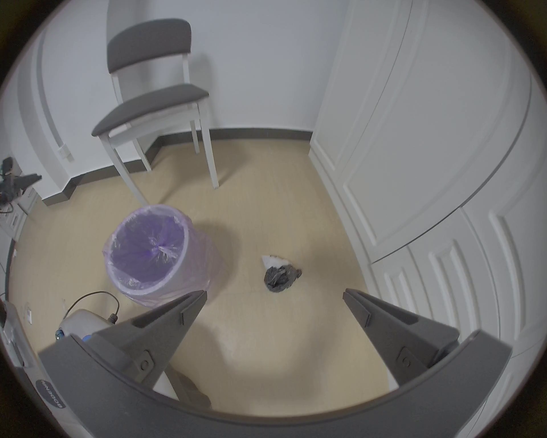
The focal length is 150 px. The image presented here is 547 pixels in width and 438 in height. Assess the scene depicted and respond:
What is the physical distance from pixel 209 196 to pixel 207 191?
0.136ft

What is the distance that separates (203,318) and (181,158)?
88.8cm

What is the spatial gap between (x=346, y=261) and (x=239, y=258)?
0.428 metres

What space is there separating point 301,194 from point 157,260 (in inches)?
26.06

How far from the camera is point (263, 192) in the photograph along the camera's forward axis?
2.345 feet

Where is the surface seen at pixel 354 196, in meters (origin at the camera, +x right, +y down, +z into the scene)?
(0.331, -0.094, 0.555)

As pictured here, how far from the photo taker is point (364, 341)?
0.391 meters

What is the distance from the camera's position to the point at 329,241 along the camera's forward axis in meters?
0.607

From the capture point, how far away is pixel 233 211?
2.074 ft

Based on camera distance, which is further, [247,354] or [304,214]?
[304,214]

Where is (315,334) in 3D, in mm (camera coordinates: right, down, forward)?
(139, 380, 405)

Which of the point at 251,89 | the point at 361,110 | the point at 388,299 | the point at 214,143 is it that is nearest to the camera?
the point at 388,299

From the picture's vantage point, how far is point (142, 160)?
639mm

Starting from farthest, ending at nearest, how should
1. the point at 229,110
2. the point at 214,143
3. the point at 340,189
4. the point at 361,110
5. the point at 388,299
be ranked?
the point at 214,143 → the point at 229,110 → the point at 340,189 → the point at 361,110 → the point at 388,299

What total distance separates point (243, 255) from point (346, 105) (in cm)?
75.1

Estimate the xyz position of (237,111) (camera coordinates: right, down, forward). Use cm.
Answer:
(-23.3, -69.9, 80.9)

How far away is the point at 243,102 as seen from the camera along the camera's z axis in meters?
0.768

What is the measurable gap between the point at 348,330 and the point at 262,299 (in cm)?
33.5

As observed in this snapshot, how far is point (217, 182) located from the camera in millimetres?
673

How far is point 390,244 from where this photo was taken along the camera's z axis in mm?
391

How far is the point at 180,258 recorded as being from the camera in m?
0.265

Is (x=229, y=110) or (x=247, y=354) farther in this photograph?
(x=229, y=110)

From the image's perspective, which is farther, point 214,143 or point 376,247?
point 214,143
